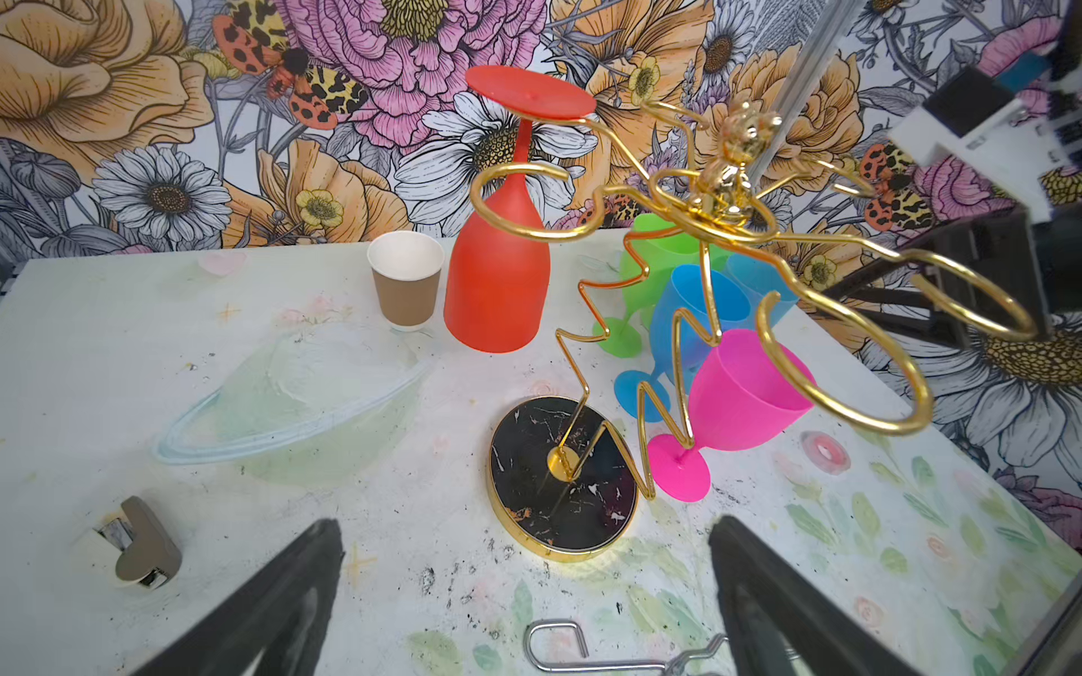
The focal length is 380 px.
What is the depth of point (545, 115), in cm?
19.6
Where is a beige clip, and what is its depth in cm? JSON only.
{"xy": [148, 564], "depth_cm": 26.4}
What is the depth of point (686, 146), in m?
0.75
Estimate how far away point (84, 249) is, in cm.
48.2
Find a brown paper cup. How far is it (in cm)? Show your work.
Position in the image: (403, 252)
Edges: (391, 324), (411, 231)
Size in pixels = √((411 - 391)² + (324 - 231)²) = 95 px
Actual size ≈ 11.0 cm
Distance = focal length · actual size / size in pixels = 380 · 11.0 / 95 = 44.0 cm
